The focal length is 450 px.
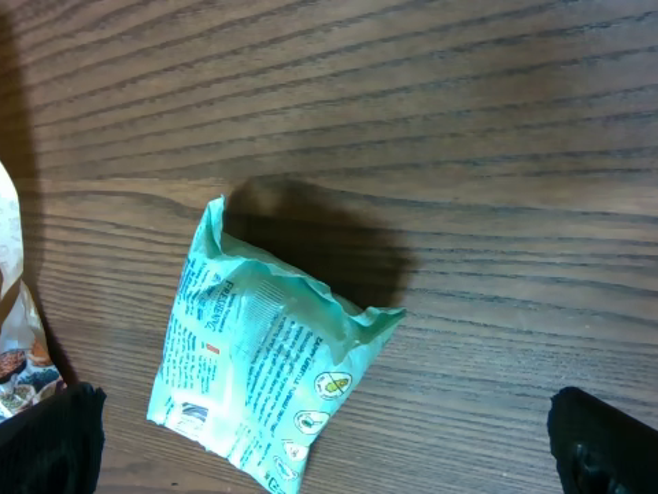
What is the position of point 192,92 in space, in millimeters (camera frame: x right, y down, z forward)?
(-47, -53, 152)

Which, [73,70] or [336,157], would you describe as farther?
[73,70]

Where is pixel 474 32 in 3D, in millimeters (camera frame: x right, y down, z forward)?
(39, -57, 116)

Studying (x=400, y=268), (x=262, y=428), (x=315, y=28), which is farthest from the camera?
(x=262, y=428)

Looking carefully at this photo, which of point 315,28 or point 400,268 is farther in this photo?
point 400,268

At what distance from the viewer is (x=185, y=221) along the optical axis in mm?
175

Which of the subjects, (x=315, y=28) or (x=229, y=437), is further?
(x=229, y=437)

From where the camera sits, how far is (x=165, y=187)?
0.172 m

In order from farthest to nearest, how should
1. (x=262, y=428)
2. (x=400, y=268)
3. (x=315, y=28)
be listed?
(x=262, y=428) → (x=400, y=268) → (x=315, y=28)

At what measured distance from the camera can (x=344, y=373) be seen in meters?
0.139

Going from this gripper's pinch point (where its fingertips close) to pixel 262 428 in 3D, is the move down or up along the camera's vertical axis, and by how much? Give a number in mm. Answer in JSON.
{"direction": "down", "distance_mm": 37}

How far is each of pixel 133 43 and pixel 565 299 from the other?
166 mm

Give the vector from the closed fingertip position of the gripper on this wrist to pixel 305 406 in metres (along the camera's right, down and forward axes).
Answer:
(-0.010, 0.018, 0.052)

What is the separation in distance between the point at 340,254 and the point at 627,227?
87 mm

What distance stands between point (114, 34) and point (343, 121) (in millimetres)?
88

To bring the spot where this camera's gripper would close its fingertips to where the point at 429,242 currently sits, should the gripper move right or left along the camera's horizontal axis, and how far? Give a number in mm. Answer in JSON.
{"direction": "right", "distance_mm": 31}

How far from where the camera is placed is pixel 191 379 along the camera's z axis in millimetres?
175

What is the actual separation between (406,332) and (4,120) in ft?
0.613

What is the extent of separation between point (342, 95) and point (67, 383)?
0.736ft

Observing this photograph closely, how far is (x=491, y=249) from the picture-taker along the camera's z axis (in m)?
0.137

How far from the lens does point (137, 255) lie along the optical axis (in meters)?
0.191

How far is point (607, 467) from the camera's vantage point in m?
0.076

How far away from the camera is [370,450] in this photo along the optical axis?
188 mm

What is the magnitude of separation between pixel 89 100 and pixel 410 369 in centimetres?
15.8

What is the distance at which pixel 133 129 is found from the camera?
167 millimetres

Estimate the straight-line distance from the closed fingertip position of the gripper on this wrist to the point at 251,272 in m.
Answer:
0.058

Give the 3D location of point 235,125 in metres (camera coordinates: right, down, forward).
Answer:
(-0.032, -0.041, 0.151)
